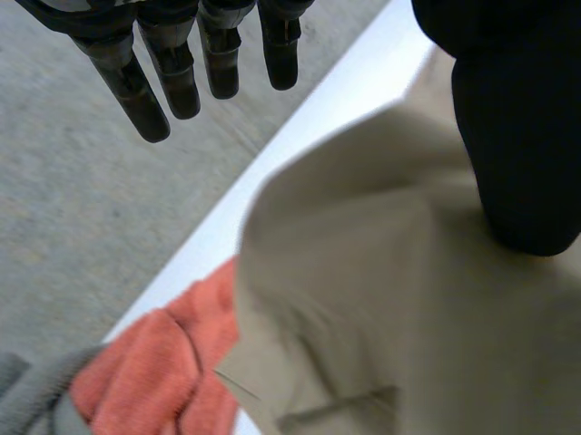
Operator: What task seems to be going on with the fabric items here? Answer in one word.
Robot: folding
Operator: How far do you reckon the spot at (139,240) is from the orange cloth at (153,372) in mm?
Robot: ~288 mm.
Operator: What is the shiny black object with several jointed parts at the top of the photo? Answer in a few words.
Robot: a robot hand
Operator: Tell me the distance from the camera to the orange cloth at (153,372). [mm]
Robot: ~255 mm.
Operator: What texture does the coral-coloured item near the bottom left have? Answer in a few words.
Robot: soft and fluffy
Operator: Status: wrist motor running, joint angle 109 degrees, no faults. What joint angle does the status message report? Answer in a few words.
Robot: 109 degrees
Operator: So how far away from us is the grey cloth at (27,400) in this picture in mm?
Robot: ~259 mm.
